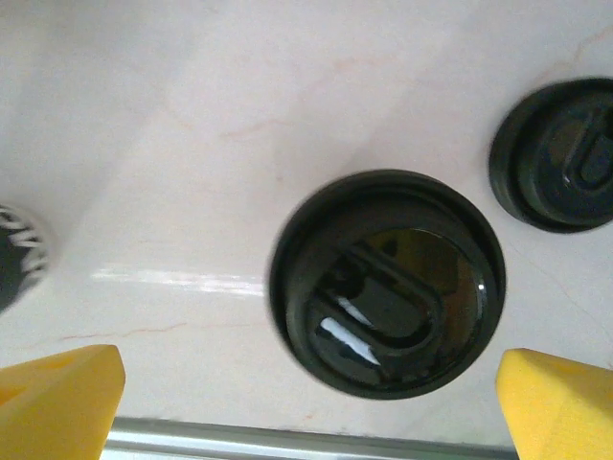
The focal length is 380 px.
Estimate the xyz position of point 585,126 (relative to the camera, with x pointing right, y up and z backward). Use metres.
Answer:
(0.149, 0.055, -0.198)

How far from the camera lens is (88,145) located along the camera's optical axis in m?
0.235

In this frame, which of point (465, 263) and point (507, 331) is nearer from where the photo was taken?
point (465, 263)

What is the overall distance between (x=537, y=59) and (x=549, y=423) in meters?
0.217

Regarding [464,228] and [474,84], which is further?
[474,84]

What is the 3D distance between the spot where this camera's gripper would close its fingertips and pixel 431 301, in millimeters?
52

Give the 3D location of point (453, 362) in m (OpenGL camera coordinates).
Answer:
(0.053, -0.047, -0.132)

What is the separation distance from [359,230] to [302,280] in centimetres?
2.4

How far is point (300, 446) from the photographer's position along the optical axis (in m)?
0.296

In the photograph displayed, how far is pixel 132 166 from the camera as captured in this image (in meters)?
0.238

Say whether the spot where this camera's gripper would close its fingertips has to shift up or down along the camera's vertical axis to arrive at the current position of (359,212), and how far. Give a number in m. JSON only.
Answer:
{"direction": "up", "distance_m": 0.039}

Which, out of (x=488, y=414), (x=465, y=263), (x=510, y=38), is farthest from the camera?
(x=488, y=414)

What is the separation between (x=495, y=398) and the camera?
28.0 centimetres

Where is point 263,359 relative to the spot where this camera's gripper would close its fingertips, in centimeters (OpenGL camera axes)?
(-3.1, -6.1, -18.0)

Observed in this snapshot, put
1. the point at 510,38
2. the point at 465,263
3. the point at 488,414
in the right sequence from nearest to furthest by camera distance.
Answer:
the point at 465,263 < the point at 510,38 < the point at 488,414

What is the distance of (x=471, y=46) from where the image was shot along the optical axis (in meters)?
0.217

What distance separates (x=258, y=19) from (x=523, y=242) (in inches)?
8.55

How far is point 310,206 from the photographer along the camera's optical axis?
133 mm

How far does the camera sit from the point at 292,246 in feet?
0.435

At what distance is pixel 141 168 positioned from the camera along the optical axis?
9.39 inches

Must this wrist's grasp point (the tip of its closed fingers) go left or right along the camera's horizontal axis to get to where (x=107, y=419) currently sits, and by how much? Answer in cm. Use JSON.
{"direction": "left", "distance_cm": 4.8}

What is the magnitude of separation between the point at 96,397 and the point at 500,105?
0.802 ft

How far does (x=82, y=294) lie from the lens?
0.263 m

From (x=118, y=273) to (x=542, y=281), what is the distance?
29.1 cm

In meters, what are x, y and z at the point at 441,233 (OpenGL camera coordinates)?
(0.043, -0.001, -0.119)

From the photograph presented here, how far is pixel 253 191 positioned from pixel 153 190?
0.212 ft

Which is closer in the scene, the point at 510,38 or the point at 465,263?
the point at 465,263
